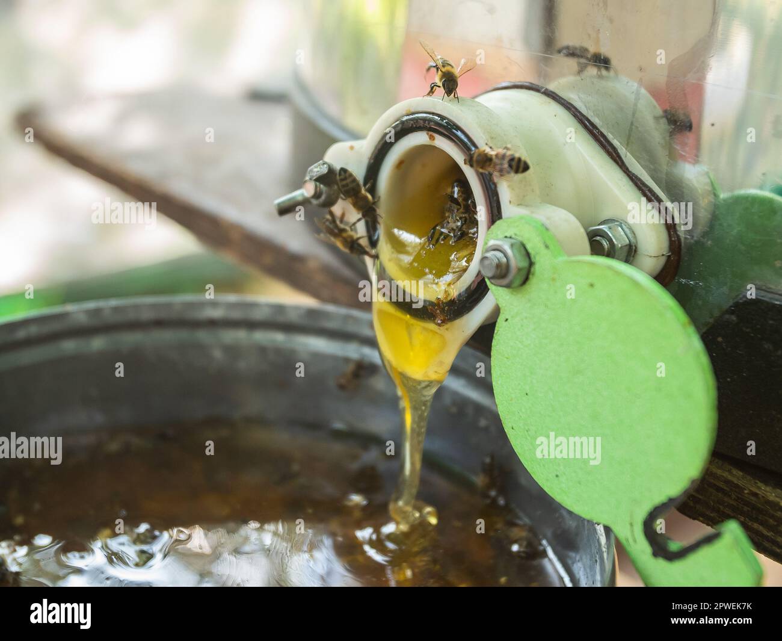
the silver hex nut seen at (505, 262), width 14mm
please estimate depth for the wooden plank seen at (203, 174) 674mm
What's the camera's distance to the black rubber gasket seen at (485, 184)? 371mm
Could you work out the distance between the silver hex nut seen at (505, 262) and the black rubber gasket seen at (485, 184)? 31mm
